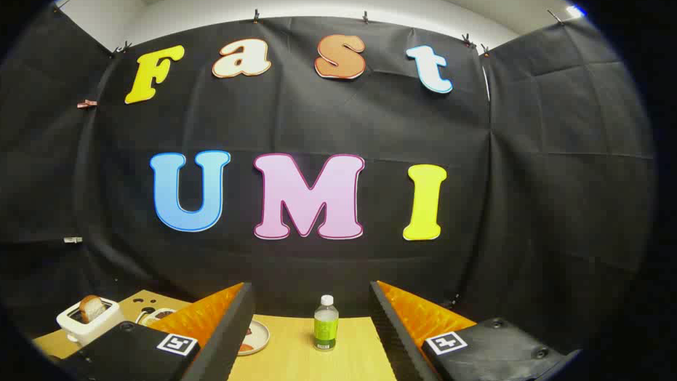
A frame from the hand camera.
Check whether the distance from the camera to the small square black-and-white marker tag located at (x=177, y=345) exceeds 0.83 inches. Yes or no? yes
Give me the range from the camera to pixel (x=435, y=83). Measure in inches. 33.6 inches
Depth estimate for pixel (x=216, y=110), please. Measure in inches. 29.0 inches
Judging from the image, how far is pixel (x=327, y=353) from the small square black-and-white marker tag located at (x=177, y=345), in inches? 25.1 inches
How far off is pixel (x=230, y=153) from whoever took this picture, in inches? 29.1 inches
What's the distance to pixel (x=403, y=193) from the camera position, in inches? 32.1 inches
Please give distance of pixel (x=216, y=110) from pixel (x=497, y=211). Measure in inches. 46.4 inches
Identify whichever of pixel (x=327, y=353) and pixel (x=118, y=222) lies farther from the camera. pixel (x=118, y=222)
